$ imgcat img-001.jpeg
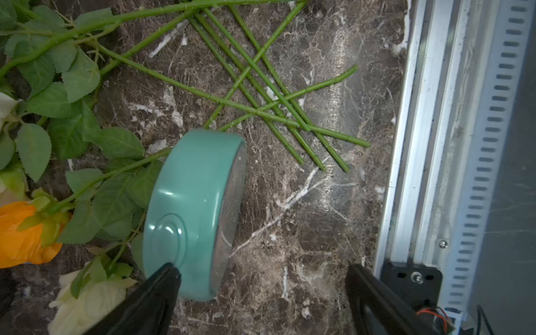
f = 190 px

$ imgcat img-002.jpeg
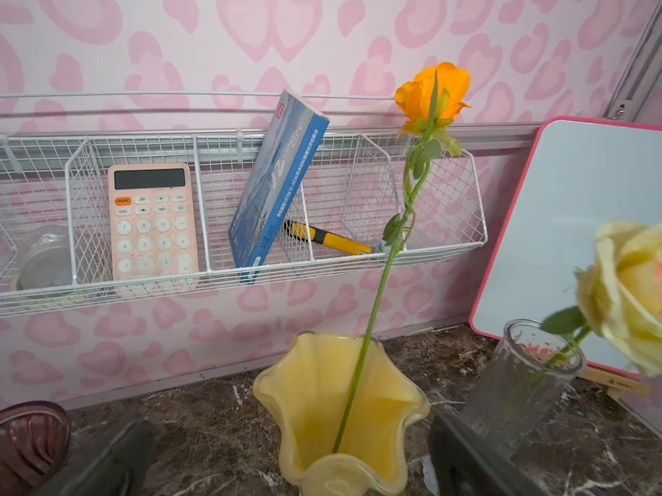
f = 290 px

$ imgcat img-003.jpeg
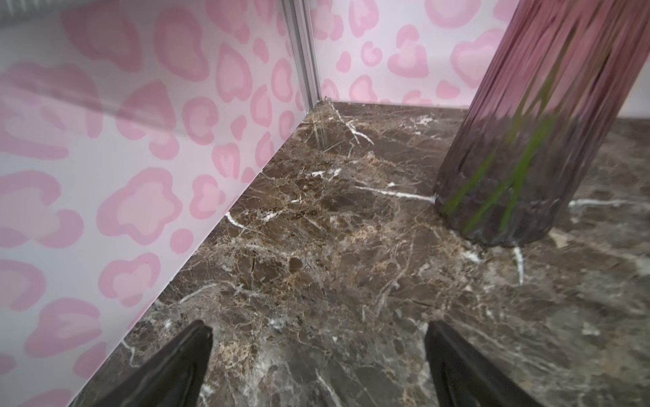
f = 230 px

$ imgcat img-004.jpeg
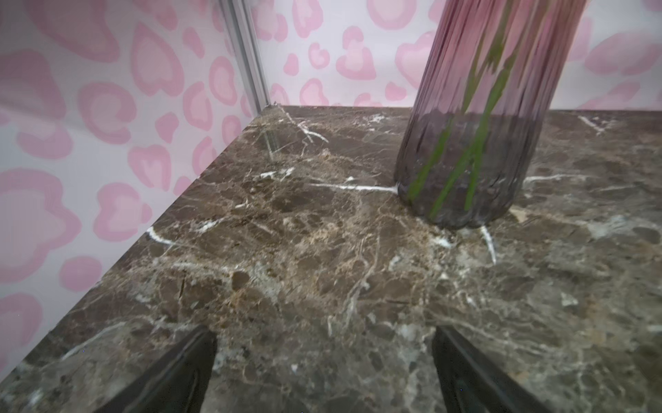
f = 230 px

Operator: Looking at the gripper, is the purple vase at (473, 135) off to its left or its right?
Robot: right
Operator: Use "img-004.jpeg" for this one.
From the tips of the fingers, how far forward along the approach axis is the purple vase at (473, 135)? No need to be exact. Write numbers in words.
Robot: ninety-five millimetres
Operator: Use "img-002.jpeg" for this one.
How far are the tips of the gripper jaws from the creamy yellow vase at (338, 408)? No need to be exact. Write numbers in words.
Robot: two hundred sixty-three millimetres
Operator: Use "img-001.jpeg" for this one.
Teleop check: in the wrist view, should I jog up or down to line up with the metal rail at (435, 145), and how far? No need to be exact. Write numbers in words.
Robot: ten millimetres up
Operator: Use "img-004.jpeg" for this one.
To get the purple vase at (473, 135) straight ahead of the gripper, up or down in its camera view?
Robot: up
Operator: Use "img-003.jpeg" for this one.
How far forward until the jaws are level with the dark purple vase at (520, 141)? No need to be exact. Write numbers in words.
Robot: ninety-one millimetres
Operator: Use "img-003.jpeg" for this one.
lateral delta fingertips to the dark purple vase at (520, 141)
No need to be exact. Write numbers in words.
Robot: one hundred thirty-seven millimetres right
